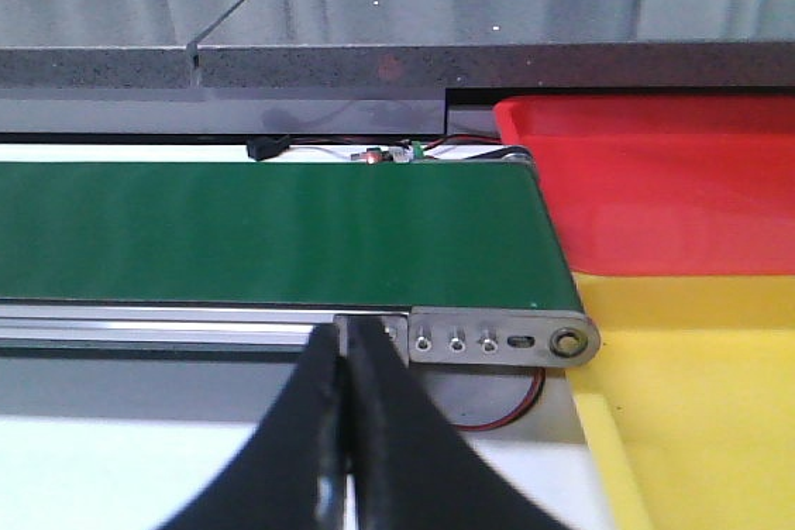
to point at the yellow tray at pixel x=687, y=391 how must the gripper move in left right and up down
A. 0.169 m to the left, 0.147 m up
B. 0.169 m to the left, 0.147 m down
C. 0.169 m to the right, 0.147 m down
D. 0.169 m to the right, 0.147 m up
Answer: C. 0.169 m to the right, 0.147 m down
Along the approach vector, what's the offset from the TCP to the yellow tray at pixel x=687, y=391?
A. 0.079 m
B. 0.123 m
C. 0.194 m
Answer: C. 0.194 m
